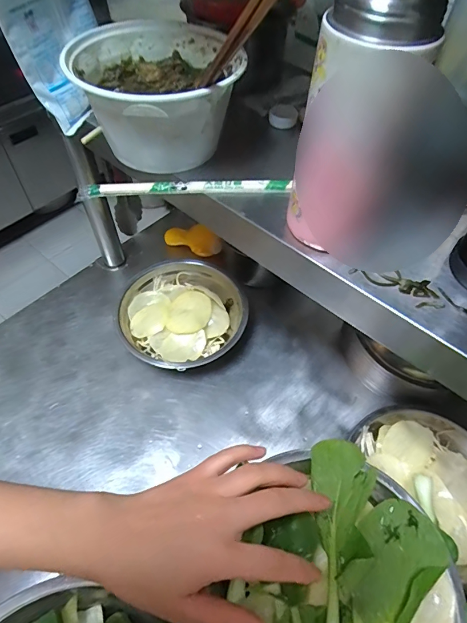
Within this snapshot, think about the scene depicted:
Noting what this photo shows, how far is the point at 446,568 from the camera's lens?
30.2 centimetres

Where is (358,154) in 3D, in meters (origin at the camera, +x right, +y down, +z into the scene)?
(0.087, -0.109, 0.275)

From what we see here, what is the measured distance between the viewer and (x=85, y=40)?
0.36m

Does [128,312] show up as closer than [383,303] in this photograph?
No

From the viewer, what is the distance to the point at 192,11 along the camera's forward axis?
1.446ft

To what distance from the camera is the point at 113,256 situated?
682 millimetres

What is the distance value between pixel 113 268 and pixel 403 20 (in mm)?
576

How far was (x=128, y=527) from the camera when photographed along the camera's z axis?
0.841 ft

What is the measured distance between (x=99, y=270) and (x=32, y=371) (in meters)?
0.20

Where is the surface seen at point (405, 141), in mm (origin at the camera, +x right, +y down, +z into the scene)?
(117, -116, 269)

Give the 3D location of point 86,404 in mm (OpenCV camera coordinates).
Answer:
(-206, 130, 551)

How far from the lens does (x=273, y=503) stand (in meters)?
0.27

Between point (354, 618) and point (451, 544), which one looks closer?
point (354, 618)

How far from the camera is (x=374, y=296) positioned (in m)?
0.31

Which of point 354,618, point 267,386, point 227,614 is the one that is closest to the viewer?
point 227,614

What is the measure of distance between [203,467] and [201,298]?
33.6cm

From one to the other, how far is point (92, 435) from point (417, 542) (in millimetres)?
398

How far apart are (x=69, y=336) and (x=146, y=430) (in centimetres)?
19.9

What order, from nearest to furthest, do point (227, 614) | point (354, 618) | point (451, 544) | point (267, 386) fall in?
point (227, 614) < point (354, 618) < point (451, 544) < point (267, 386)

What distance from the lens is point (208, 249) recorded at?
0.69m

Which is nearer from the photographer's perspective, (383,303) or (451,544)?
(383,303)

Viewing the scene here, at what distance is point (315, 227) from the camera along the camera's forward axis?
0.32 meters

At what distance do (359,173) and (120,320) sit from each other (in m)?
0.41
